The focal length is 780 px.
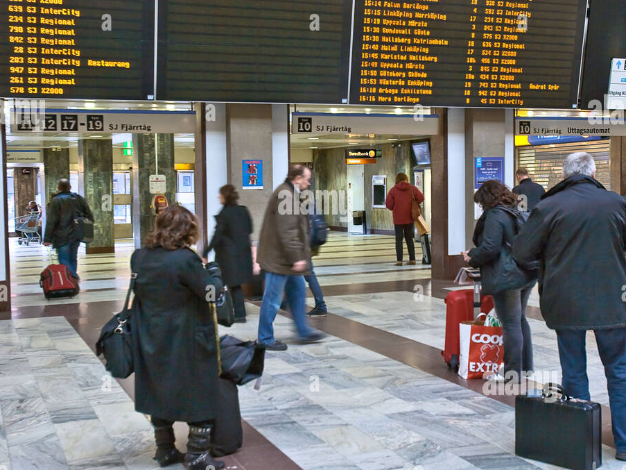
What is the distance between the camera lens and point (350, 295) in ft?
35.8

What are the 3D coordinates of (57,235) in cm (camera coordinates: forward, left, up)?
(1141, 372, -1)

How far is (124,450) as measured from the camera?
4.60 meters

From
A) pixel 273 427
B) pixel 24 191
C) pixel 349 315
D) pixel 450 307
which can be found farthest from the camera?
pixel 24 191

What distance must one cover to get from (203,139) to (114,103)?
1.57 metres

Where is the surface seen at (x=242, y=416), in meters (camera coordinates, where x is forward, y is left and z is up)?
(5.30, 0.48, -1.23)

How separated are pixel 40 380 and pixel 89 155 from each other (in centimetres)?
1440

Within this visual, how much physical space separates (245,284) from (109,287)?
8.99 ft

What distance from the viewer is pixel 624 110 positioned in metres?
12.4

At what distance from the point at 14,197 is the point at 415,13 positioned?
2404 centimetres

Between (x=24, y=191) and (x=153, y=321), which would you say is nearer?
(x=153, y=321)

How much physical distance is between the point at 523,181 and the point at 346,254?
28.0ft

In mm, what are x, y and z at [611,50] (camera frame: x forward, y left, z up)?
(11701, -4481, 2765)

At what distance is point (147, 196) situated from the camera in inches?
741

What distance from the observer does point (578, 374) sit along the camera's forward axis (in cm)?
431

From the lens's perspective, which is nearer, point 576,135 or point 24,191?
point 576,135

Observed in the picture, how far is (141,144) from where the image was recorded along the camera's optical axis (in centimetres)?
1900

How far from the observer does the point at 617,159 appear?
13.5 meters

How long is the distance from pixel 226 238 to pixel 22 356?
230 centimetres

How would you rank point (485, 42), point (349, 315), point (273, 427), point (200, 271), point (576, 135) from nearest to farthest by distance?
point (200, 271) → point (273, 427) → point (349, 315) → point (485, 42) → point (576, 135)

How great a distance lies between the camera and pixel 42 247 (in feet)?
74.5

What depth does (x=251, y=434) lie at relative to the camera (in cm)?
488
